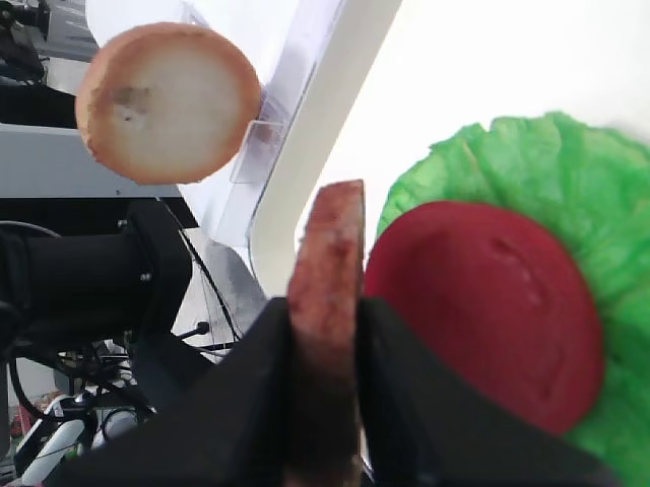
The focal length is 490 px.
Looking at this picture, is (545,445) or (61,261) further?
(61,261)

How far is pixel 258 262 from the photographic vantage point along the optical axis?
0.272 m

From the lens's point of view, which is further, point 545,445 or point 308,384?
point 308,384

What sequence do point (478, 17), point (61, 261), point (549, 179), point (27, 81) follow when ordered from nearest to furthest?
point (549, 179) < point (478, 17) < point (61, 261) < point (27, 81)

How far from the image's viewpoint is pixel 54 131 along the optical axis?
0.836 meters

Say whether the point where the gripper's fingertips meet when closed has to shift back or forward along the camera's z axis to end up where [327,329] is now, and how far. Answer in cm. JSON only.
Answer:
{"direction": "back", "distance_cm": 2.7}

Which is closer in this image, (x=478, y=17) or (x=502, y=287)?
(x=502, y=287)

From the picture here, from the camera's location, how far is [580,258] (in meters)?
0.138

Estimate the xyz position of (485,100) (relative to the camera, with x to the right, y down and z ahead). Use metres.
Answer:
(0.059, -0.047, 0.186)

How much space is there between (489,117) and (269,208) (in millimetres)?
126

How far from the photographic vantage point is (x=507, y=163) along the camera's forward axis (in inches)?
6.07

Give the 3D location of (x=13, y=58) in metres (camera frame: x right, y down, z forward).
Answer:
(-0.624, -0.337, 0.992)

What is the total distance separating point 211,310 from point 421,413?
211.5cm

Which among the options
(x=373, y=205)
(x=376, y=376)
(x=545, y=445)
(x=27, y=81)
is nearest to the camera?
(x=545, y=445)

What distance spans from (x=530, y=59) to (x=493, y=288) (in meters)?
0.082

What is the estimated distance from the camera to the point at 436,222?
163mm

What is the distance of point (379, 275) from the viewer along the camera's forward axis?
18.3 cm

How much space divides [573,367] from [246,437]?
10.4cm

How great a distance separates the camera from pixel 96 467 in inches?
2.14

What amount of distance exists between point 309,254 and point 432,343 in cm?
8.1

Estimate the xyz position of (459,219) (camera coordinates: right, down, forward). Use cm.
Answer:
(4.2, -0.3, 15.7)

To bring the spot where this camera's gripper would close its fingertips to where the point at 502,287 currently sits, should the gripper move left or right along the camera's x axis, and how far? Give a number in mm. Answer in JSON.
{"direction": "right", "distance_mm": 52}

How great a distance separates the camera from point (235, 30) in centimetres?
32.4

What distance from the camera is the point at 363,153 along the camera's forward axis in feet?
0.777

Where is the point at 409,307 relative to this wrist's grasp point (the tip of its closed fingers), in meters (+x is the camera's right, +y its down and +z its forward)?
(0.029, 0.003, 0.052)

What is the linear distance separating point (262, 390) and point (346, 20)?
0.583 ft

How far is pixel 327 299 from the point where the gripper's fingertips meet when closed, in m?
0.027
